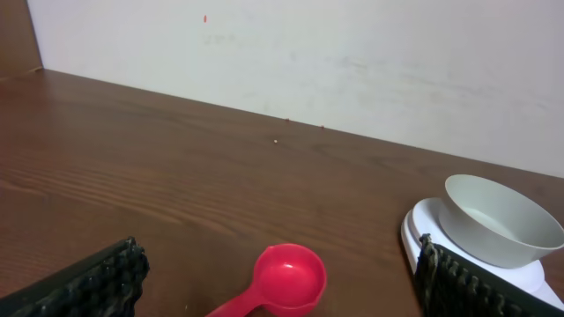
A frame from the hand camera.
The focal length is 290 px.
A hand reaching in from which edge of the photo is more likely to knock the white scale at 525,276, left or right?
right
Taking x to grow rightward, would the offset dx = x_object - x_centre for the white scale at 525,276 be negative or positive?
positive
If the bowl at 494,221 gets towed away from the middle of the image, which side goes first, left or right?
right
